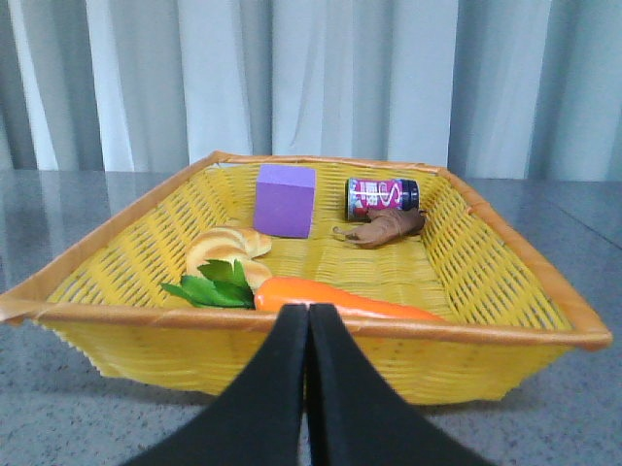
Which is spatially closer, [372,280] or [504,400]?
[504,400]

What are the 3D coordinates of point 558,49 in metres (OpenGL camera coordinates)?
(0.373, 0.257, -0.718)

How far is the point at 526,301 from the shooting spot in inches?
11.24

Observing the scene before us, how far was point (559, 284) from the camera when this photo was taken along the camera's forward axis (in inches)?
10.67

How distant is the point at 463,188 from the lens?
47.9cm

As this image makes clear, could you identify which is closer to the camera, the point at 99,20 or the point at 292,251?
the point at 292,251

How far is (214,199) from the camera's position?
1.697 ft

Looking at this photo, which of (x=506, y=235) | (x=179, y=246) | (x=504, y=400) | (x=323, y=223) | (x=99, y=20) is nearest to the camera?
(x=504, y=400)

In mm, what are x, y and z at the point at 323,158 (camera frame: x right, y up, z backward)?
(19, 77, -581)

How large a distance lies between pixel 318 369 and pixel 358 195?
1.461 feet

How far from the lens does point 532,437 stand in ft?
0.858

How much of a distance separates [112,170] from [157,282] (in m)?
0.476

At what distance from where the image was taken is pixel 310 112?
2.393 feet

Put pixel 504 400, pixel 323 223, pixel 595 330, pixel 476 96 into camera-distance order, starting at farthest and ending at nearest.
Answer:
pixel 476 96 > pixel 323 223 > pixel 504 400 > pixel 595 330

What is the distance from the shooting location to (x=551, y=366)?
0.319 meters

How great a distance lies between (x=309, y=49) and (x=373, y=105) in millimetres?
134

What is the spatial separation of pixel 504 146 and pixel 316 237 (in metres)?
0.407

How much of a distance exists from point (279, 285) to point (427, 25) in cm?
52.1

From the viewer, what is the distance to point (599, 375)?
312mm

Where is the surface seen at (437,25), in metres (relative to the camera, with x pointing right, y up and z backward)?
(0.183, 0.276, -0.678)

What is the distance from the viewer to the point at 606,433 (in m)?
0.266

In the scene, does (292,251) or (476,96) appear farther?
(476,96)

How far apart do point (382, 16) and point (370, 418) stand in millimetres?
717
